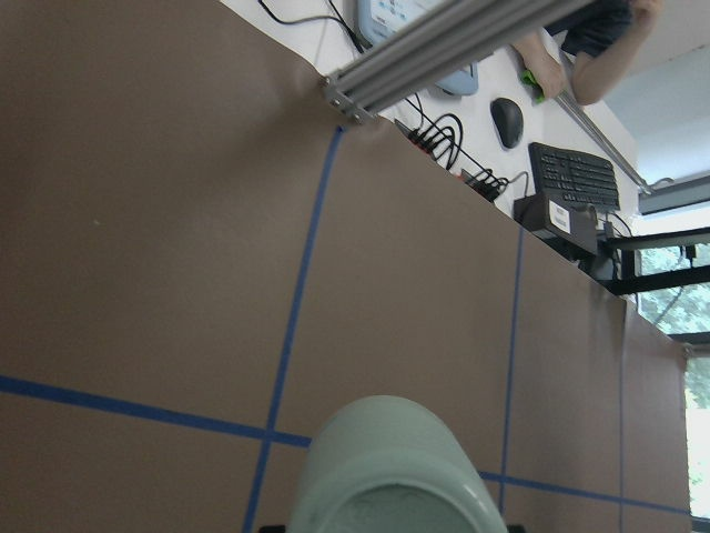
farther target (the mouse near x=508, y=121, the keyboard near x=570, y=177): The keyboard.
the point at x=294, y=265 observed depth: 52.4 centimetres.
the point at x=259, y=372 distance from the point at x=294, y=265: 11.3 centimetres.
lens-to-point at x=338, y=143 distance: 59.3 centimetres.
